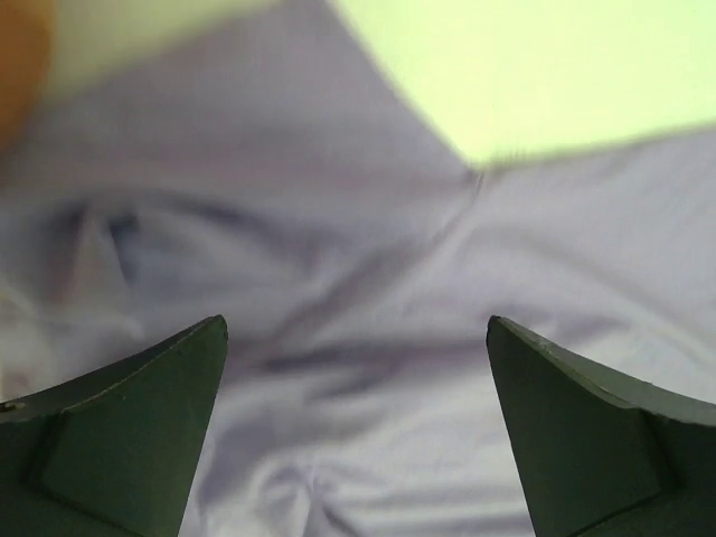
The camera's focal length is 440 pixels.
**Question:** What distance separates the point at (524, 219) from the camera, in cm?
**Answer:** 19.8

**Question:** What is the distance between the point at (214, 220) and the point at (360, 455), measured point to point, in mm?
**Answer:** 129

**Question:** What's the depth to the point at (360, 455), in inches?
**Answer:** 8.2

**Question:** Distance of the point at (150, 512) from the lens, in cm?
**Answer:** 9.7

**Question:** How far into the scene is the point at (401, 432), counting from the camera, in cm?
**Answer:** 21.0

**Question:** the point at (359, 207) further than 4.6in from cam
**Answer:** Yes

